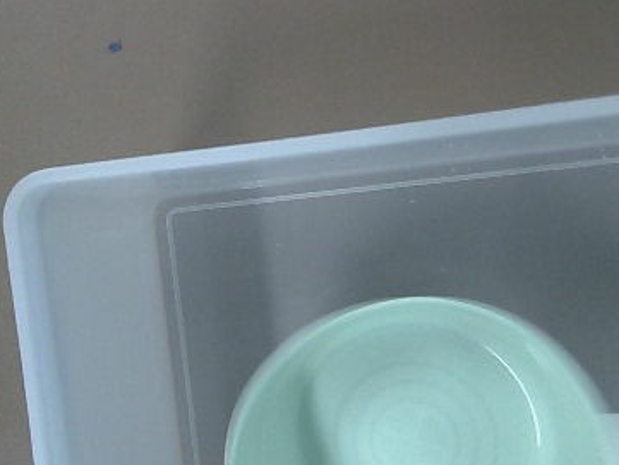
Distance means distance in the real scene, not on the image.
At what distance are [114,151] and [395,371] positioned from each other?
0.456 feet

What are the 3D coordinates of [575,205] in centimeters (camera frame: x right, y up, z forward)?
(9.4, 1.0, 29.5)

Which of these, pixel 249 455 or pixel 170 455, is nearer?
pixel 249 455

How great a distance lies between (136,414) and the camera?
320mm

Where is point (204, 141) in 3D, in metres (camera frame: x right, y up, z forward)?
(-0.041, 0.036, 0.310)

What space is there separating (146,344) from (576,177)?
0.569 feet

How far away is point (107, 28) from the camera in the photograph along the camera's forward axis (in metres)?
0.312

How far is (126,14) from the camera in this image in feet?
1.018

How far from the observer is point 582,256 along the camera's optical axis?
29.6cm

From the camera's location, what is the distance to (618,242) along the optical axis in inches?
11.59

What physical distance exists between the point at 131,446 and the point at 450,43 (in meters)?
0.200

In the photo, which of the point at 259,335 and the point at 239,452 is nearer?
the point at 239,452

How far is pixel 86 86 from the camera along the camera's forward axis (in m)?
0.314

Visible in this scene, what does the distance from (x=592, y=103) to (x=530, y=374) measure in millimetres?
133

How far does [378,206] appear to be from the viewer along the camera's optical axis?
0.303 meters

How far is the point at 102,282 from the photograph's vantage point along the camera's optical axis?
318 mm

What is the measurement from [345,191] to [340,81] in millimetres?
42

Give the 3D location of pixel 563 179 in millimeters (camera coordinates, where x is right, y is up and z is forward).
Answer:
(90, 19, 295)

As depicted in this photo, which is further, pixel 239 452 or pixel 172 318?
pixel 172 318

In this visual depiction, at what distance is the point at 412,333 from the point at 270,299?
55mm

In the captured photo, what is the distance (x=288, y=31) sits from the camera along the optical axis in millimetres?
304
